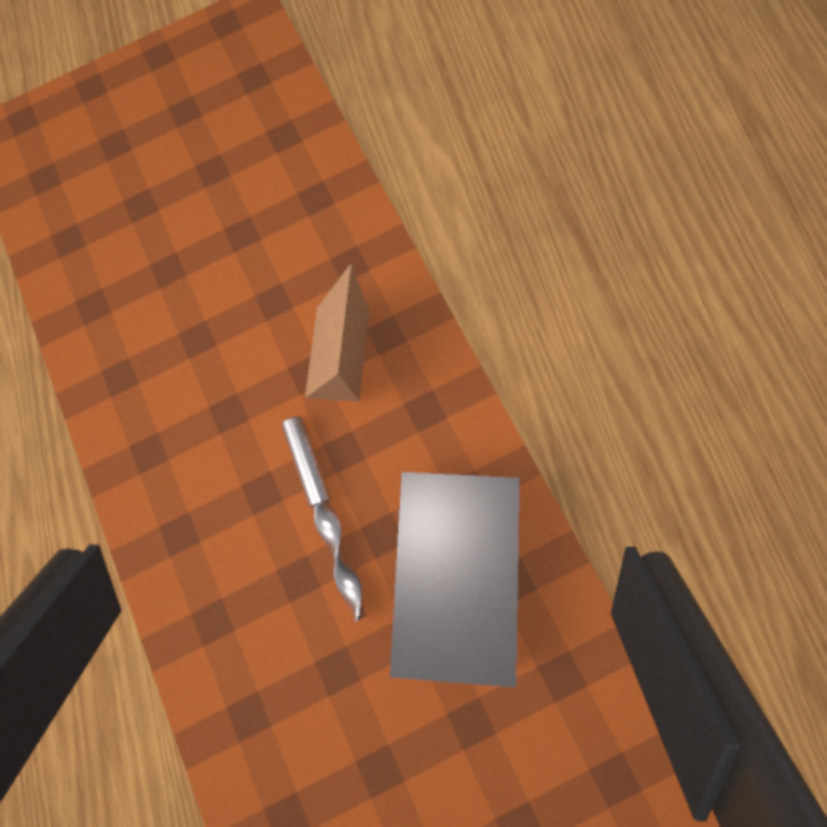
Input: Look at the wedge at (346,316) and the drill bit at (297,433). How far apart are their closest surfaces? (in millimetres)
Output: 11
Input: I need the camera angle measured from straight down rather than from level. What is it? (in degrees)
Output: 13
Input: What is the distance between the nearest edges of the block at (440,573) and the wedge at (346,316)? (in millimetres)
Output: 46
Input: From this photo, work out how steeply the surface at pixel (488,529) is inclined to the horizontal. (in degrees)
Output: 0
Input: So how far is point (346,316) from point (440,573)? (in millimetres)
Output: 116
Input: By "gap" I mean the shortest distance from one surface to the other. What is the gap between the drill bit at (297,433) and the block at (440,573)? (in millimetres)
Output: 15
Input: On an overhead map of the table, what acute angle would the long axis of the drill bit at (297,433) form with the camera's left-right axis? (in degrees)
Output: 68
